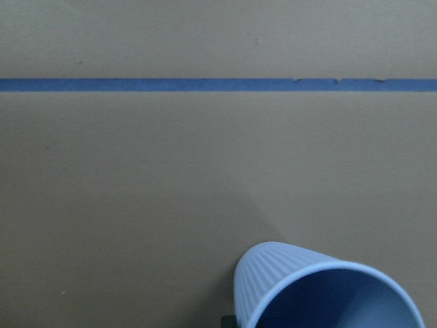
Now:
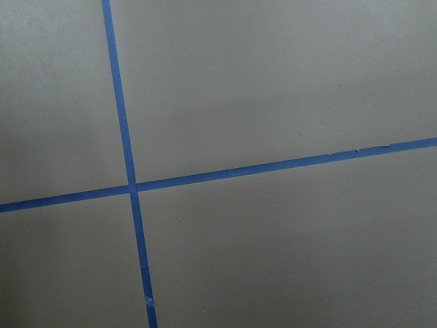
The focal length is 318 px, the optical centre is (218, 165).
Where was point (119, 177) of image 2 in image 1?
out of view
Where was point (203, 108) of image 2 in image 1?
out of view
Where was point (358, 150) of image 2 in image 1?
[339, 80]
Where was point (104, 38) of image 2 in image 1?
out of view
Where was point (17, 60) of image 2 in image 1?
out of view
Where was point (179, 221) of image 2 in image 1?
[46, 148]
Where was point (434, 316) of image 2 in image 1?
out of view
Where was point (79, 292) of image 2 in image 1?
out of view
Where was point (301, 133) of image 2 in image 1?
[257, 40]
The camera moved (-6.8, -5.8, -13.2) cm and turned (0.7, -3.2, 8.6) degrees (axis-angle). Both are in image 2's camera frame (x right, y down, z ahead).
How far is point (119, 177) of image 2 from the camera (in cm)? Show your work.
Same point in image 1: out of view, so can't triangulate
Depth by eye ≈ 37.9 cm
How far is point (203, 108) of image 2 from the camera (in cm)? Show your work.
Same point in image 1: out of view, so can't triangulate
Depth by eye ≈ 37.7 cm
